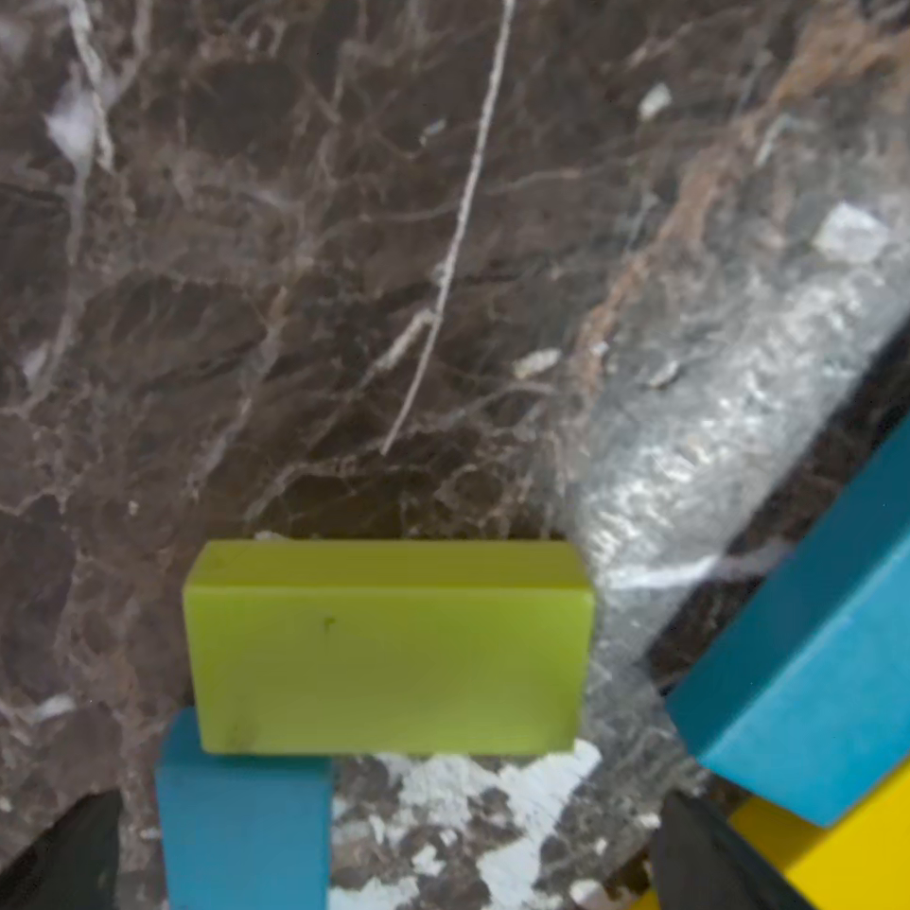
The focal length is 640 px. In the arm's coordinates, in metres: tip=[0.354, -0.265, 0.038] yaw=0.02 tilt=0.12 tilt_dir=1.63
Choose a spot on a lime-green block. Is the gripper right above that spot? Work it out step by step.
Lime-green block: at (354, 645)
Going straight down, the gripper lands at: (387, 716)
Error right in the picture ≈ -0.004 m
Error up in the picture ≈ 0.025 m
Picture right, in the arm's axes = (cos(yaw), sin(yaw)) = (cos(0.02), sin(0.02)) = (1.000, 0.020)
Picture up, in the arm's axes = (-sin(yaw), cos(yaw)) = (-0.020, 1.000)
Move = error right · picture right + error up · picture up = -0.004 · (1.000, 0.020) + 0.025 · (-0.020, 1.000) = (-0.005, 0.025) m
Goal = tip + move = (0.354, -0.265) + (-0.005, 0.025) = (0.349, -0.240) m
Length of the move = √((-0.005)² + 0.025²) = 0.025 m
Lined up (within 0.02 m)? 0.025 ≥ 0.02, so no
